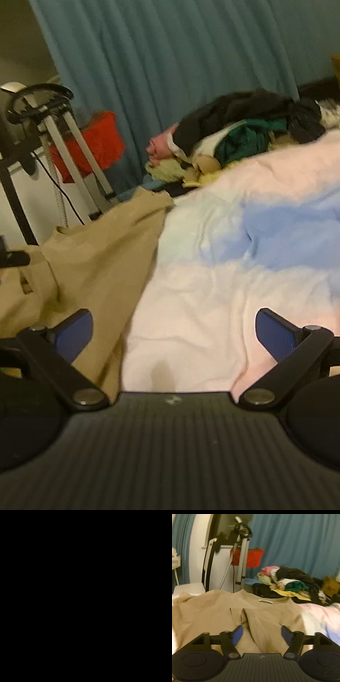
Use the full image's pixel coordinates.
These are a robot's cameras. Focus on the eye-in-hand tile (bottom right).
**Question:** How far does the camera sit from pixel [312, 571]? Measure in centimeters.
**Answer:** Approx. 120.5 cm.

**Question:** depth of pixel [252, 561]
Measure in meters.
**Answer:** Approx. 0.877 m.

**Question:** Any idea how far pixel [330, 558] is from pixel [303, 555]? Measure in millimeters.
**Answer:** Approx. 525 mm.

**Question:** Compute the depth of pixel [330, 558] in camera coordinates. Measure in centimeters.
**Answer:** Approx. 108.8 cm.

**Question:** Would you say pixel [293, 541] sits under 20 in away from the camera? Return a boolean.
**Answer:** False

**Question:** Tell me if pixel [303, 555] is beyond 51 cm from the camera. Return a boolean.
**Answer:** True

